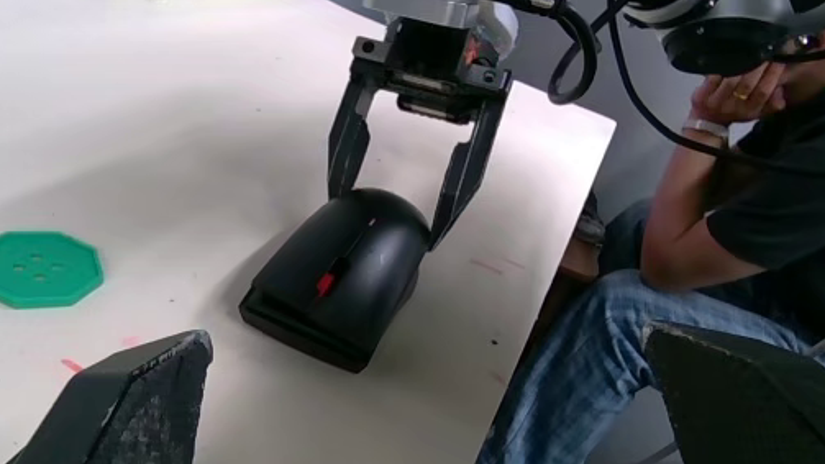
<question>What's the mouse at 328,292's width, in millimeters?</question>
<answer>about 56 millimeters</answer>
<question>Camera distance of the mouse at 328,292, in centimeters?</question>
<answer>about 26 centimeters</answer>
